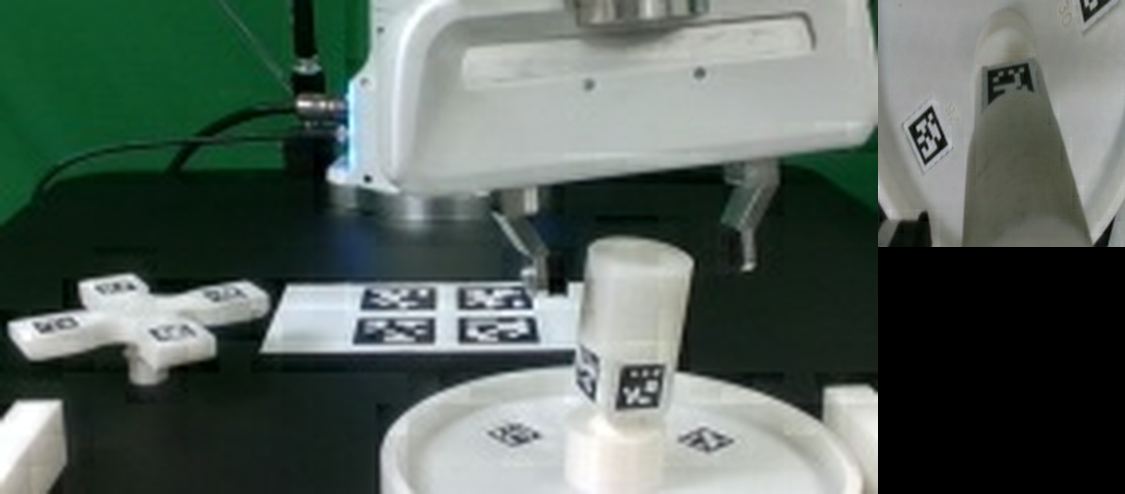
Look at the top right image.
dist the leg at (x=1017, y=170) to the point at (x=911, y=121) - 120mm
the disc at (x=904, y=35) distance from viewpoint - 154mm
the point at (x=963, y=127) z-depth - 171mm
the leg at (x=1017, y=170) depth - 71mm
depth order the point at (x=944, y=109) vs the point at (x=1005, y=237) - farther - the point at (x=944, y=109)
